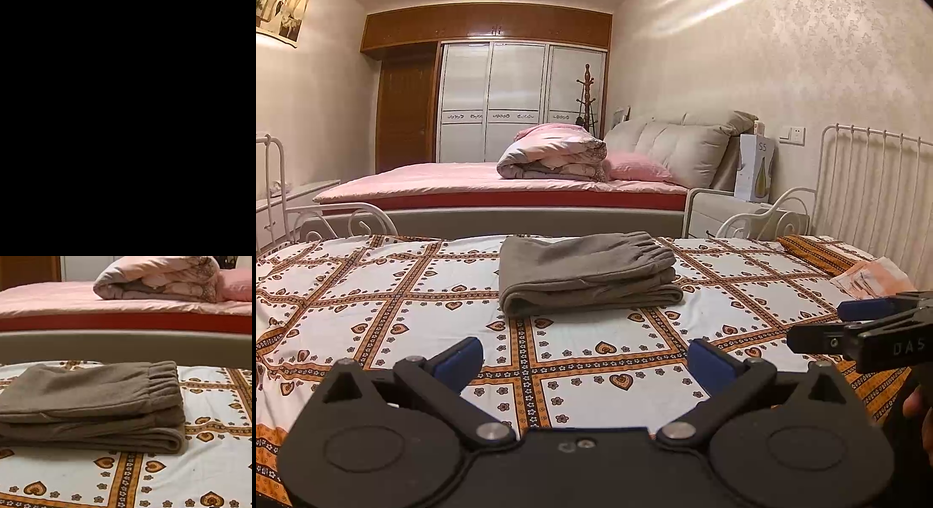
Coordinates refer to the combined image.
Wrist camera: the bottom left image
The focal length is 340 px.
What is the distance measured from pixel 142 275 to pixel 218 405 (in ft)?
3.309

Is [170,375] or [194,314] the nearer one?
[170,375]

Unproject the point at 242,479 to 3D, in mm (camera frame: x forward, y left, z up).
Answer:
(385, -143, -113)

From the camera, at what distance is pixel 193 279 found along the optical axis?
4.686 ft

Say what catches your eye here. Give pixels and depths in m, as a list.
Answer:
- pink sheet (90, 305): 1.428 m
- rolled quilt (159, 270): 1.429 m

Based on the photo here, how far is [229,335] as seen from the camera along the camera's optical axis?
1.283 metres

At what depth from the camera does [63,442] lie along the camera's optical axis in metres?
0.451

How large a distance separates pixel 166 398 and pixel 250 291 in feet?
3.856

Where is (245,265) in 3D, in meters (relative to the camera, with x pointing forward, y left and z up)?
(2.416, -0.917, 0.907)

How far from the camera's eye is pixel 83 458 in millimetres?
432

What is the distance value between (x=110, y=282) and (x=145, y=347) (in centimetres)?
39.0

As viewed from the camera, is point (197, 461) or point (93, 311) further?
point (93, 311)

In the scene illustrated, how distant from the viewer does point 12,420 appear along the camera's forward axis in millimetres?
437

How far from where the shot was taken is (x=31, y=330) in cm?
139.9

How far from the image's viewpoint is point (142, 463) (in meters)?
0.424

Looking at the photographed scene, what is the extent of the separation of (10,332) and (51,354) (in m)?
0.219

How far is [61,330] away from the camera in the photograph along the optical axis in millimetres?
1353
